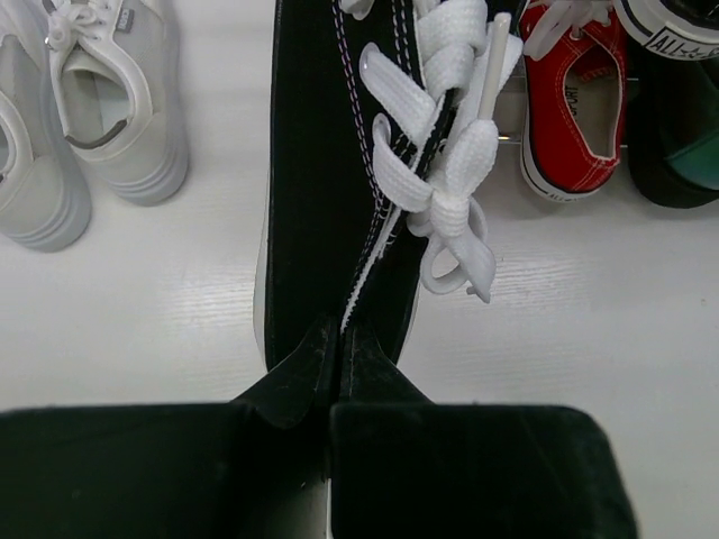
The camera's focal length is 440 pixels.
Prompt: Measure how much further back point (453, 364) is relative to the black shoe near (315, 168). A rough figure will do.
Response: roughly 21 cm

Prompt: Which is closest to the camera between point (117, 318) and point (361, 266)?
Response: point (361, 266)

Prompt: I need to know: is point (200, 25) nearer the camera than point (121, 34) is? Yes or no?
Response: no

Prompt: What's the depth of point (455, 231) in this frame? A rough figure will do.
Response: roughly 11 cm

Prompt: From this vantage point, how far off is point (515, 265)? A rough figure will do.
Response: roughly 36 cm

